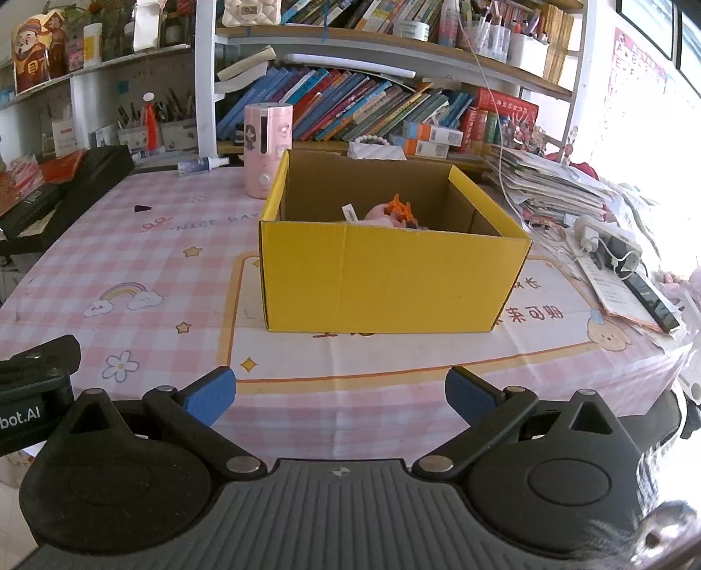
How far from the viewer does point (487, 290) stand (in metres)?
0.288

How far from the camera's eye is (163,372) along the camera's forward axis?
0.257m

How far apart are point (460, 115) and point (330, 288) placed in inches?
28.28

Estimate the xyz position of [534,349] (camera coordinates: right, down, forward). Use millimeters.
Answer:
(220, 65, 316)

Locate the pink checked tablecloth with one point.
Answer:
(131,245)

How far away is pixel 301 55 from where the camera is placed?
0.574 m

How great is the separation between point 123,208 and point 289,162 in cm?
34.8

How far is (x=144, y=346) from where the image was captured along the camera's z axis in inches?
10.86

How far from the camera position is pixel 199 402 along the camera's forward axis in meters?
0.096

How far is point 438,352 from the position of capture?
0.306 m

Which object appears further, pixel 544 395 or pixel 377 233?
pixel 544 395

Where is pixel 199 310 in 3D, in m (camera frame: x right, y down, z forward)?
(-0.146, 0.020, 0.322)

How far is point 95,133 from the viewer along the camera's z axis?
65.9 centimetres

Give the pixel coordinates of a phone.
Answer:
(648, 298)

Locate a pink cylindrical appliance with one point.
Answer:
(266, 148)

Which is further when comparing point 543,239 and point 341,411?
point 543,239

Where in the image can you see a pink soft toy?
(381, 215)

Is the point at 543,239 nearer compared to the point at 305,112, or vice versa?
the point at 543,239

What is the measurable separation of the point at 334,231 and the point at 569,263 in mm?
480

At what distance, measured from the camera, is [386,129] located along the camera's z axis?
0.738m

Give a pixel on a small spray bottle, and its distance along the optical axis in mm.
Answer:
(202, 165), 634 mm

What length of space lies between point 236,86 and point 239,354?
0.625 m

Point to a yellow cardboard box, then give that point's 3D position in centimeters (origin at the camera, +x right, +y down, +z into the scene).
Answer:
(389,280), at (4.4, -0.9, 27.5)
